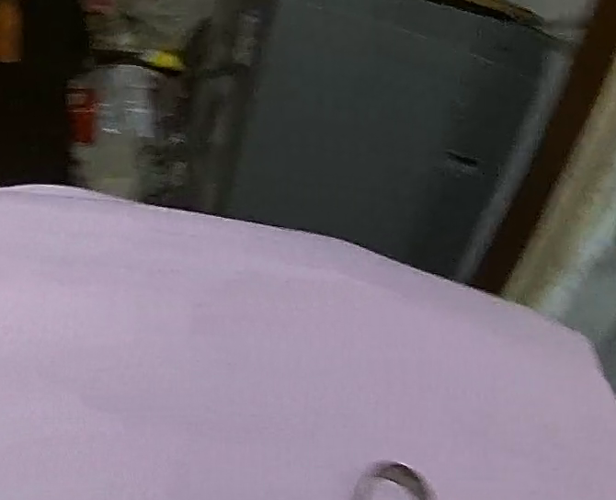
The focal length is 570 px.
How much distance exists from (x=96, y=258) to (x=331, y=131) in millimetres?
735

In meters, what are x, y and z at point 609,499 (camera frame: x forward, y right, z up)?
(0.204, 0.136, -0.095)

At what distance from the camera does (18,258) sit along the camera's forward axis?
7.92 inches

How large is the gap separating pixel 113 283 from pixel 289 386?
7.7 cm

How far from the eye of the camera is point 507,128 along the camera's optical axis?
3.213 feet

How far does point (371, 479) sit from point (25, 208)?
7.23 inches

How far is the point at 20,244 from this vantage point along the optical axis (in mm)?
208

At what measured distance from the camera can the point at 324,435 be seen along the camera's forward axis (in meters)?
0.180

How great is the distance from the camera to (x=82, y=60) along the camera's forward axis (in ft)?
4.143

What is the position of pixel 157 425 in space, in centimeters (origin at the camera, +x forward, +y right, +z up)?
(16.0, -4.5, -5.2)

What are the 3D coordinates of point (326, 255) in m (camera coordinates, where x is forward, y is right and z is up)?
(0.265, 0.009, -0.002)

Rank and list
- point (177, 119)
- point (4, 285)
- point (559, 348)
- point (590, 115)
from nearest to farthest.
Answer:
point (4, 285)
point (559, 348)
point (590, 115)
point (177, 119)

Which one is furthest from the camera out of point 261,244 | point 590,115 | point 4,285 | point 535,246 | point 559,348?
point 535,246

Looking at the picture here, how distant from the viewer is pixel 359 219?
101.8 cm

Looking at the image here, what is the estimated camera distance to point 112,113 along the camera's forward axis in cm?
131.9

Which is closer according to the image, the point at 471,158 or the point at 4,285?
the point at 4,285

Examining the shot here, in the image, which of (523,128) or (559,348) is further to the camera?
(523,128)

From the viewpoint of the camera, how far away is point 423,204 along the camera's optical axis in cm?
103.1

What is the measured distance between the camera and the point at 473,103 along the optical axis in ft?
3.083

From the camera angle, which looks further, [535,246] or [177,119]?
[177,119]

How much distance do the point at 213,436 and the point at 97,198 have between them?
0.504ft

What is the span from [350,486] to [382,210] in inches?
34.38

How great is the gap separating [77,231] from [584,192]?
0.585 m
